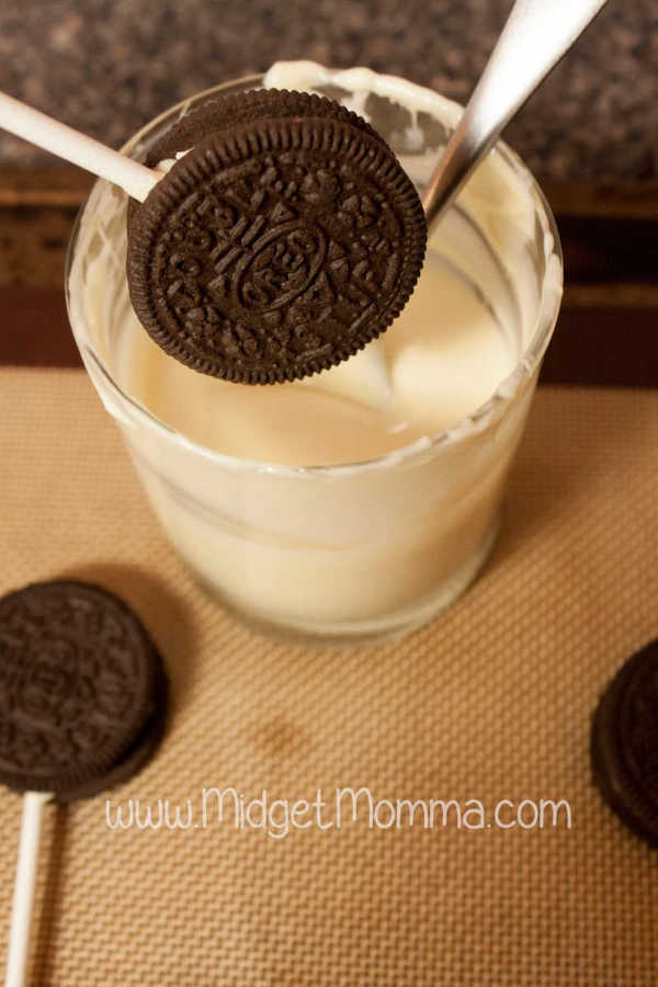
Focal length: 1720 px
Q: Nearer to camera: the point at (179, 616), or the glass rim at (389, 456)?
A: glass rim at (389, 456)
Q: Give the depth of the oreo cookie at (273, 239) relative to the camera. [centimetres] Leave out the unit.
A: 26.4
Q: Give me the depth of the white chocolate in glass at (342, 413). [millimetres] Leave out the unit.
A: 302
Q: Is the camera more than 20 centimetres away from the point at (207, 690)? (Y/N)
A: Y
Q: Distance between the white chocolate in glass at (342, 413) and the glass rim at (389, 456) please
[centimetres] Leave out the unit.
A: 3.5
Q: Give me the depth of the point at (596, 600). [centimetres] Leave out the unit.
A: 33.6
